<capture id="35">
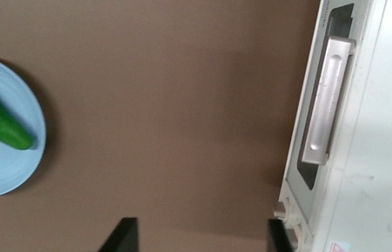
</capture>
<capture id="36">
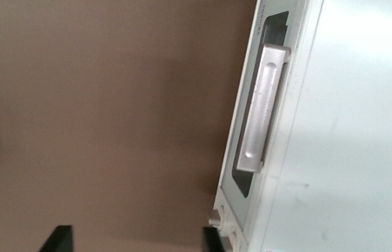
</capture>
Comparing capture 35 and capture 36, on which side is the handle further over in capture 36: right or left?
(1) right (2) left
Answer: (2)
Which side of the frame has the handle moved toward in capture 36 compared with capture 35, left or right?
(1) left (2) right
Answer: (1)
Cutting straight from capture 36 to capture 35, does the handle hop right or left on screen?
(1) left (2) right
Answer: (2)
